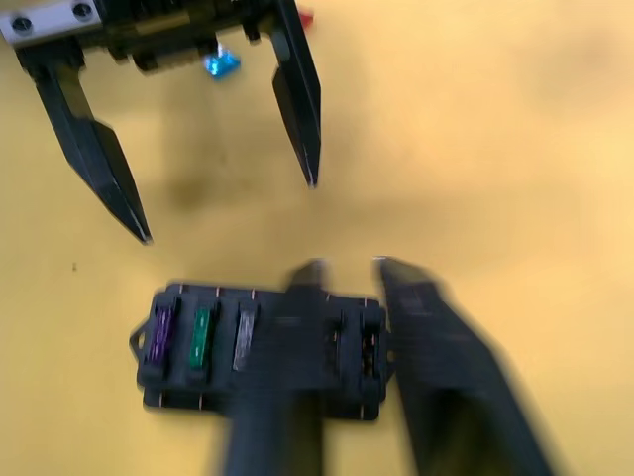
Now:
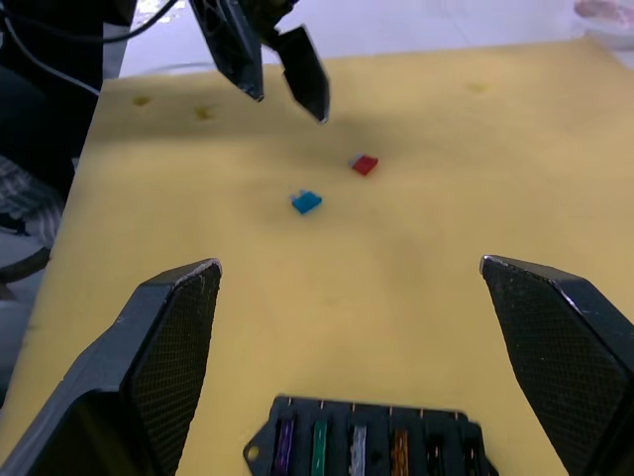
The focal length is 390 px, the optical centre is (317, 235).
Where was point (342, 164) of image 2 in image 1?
hidden
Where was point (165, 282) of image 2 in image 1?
on the gripper
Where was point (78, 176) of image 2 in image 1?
out of view
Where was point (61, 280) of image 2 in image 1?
out of view
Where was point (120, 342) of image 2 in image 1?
on the gripper
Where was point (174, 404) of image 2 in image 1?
on the gripper
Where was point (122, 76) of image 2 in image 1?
out of view
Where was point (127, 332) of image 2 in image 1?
on the gripper
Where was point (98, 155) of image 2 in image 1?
out of view
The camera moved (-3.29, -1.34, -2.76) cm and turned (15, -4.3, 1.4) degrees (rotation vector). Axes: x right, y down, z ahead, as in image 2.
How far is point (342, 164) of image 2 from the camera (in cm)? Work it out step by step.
Same point in image 1: hidden, so can't triangulate
Depth by eye ≈ 30.8 cm
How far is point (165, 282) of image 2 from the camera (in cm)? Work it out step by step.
Same point in image 1: it moves with the camera, so can't triangulate
Depth by eye ≈ 7.5 cm
